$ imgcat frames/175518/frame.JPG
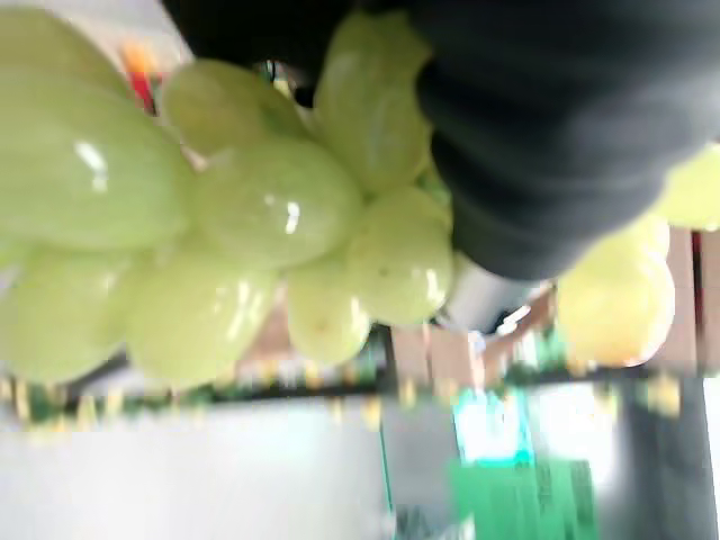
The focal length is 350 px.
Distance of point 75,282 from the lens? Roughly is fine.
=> ~0.07 meters
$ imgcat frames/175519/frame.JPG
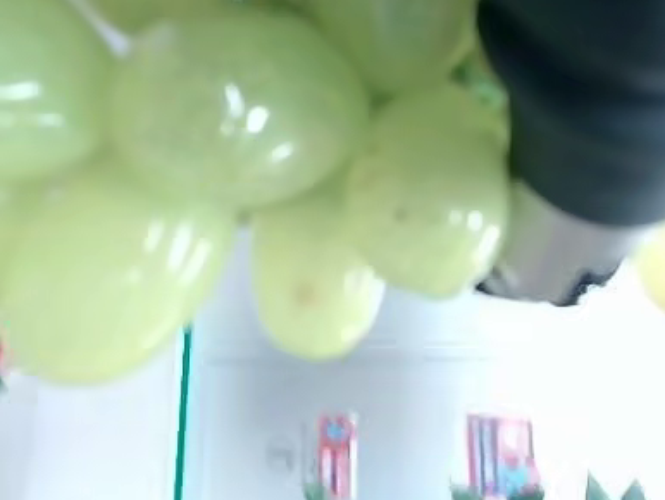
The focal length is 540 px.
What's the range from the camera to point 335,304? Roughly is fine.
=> ~0.10 meters
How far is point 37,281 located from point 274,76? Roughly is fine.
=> ~0.04 meters
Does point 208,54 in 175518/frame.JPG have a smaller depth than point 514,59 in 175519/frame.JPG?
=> No
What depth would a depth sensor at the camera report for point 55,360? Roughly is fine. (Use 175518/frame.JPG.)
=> ~0.08 meters
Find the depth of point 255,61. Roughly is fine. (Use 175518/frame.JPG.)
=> ~0.09 meters
